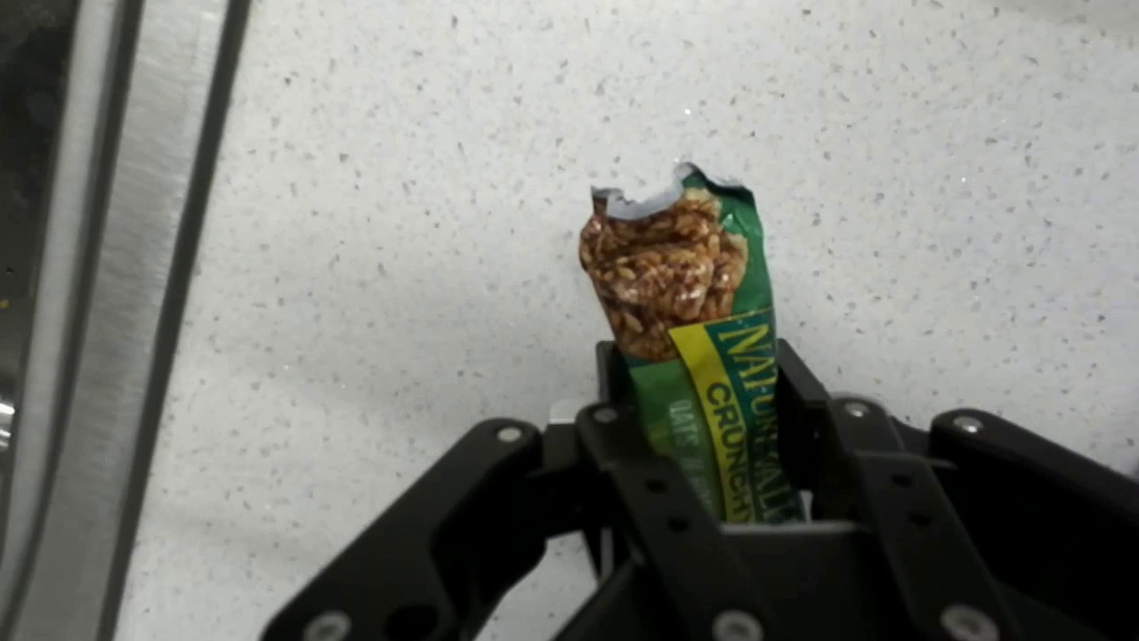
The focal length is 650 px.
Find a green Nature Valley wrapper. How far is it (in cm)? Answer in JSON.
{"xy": [674, 263], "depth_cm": 14.1}
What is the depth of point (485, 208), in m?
0.209
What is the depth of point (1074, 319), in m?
0.217
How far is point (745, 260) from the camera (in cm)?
14.3
